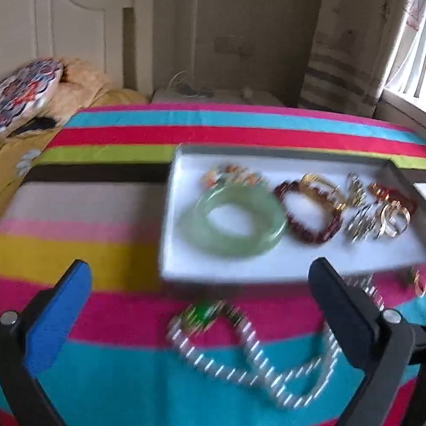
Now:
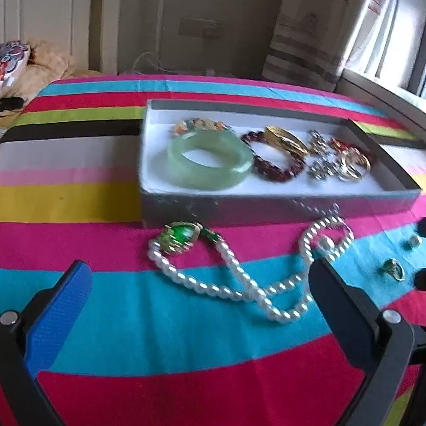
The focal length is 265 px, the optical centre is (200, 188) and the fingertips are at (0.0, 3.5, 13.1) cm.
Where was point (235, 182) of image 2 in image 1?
[266, 249]
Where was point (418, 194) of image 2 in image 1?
out of view
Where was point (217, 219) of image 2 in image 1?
[242, 293]
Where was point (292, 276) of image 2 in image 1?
[315, 358]
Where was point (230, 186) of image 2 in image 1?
[260, 254]
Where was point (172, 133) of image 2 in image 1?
[202, 182]
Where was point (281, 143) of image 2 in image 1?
[317, 195]
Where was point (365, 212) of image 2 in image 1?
[400, 277]
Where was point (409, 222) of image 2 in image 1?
out of view
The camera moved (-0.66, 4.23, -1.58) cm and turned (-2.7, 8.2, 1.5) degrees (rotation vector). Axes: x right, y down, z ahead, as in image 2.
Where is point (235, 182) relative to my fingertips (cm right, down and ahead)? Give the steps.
In image 1: (266, 249)
Lens distortion: small
Without the rotation = (266, 249) rotated by (2.7, -8.2, -1.5) degrees = (228, 233)
Parallax in y = 233 - 182 = 51 px
Pixels from centre = 233 - 188 = 45 px
Depth = (focal length × move down - pixels from centre × move ahead) / parallax = (265 × 4.23 - 45 × (-1.58)) / 51 = (1120.95 - (-71.1)) / 51 = 1192.05 / 51 = 23.4 cm
Right of the camera = (x - centre x) × depth / focal length = (235 - 200) × 23.4 / 265 = 3.1 cm
Down from the camera = (y - centre y) × depth / focal length = (182 - 188) × 23.4 / 265 = -0.5 cm
From the fingertips = (right, down, depth) - fingertips = (3.1, -0.5, 23.4) - (0.0, 3.5, 13.1) = (3.1, -4.0, 10.3) cm
Is that point where the fingertips would close? no
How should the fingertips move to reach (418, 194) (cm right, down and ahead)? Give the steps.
In image 1: out of view, so can't triangulate
Depth by eye ≈ 21.6 cm
Right of the camera ≈ 23.8 cm
Down from the camera ≈ 0.7 cm
From the fingertips = (right, down, depth) - fingertips = (23.8, 0.7, 21.6) - (0.0, 3.5, 13.1) = (23.8, -2.8, 8.5) cm
Is that point where the fingertips would close? no
